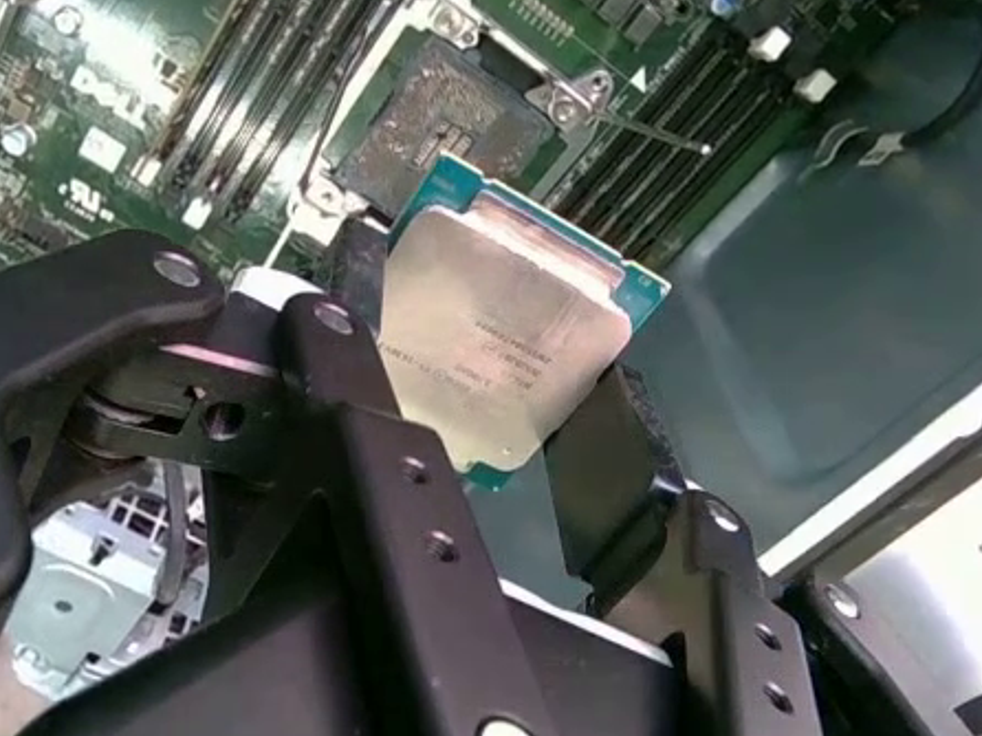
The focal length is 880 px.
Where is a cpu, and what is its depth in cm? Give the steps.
Pixel: (505, 336)
Edge pixels: (383, 263), (588, 391)
Size in the image = √((588 - 383)² + (391 - 263)²) = 242 px
Real size ≈ 4.2 cm
Distance from the camera = focal length × real size / size in the image = 880 × 4.2 / 242 = 15.3 cm
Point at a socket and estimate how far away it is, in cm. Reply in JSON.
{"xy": [441, 115], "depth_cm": 28.6}
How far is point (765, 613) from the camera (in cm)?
9.8
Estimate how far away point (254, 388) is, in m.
0.104
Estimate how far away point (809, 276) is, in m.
0.252
